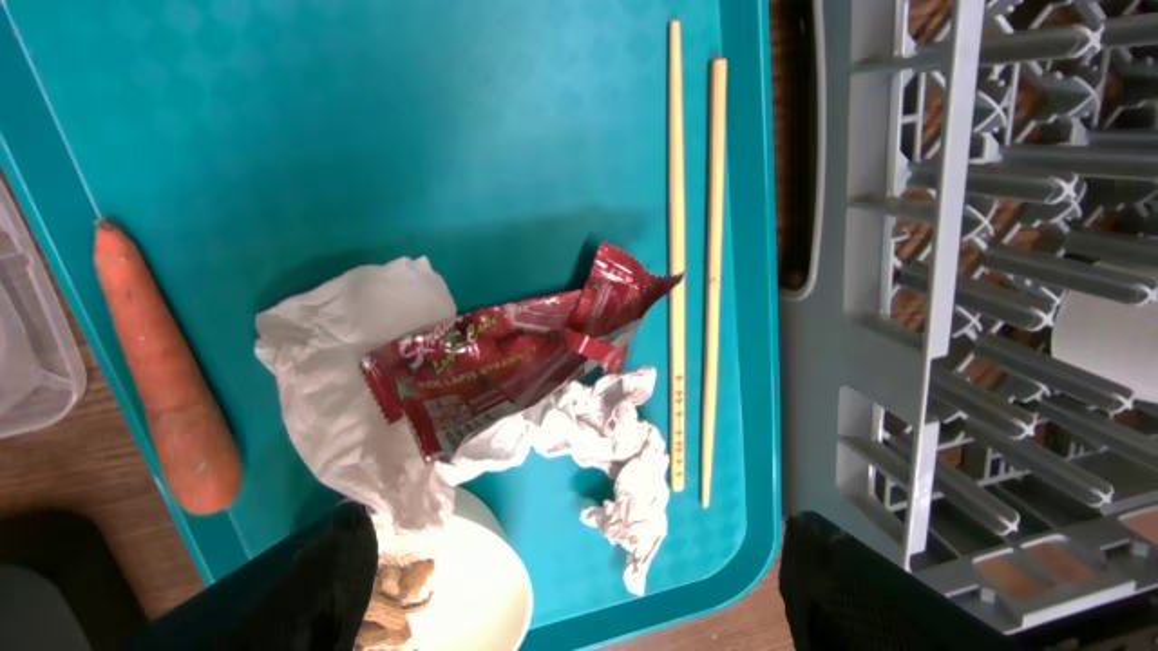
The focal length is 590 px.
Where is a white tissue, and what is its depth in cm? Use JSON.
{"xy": [388, 299], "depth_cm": 25.6}
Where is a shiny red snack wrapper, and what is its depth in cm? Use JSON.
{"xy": [464, 373], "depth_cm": 25.2}
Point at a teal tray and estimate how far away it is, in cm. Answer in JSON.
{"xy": [303, 138], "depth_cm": 24.0}
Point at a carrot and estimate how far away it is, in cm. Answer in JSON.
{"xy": [187, 422], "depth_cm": 24.4}
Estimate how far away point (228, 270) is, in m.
0.250
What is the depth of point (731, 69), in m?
0.262
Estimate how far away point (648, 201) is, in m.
0.278
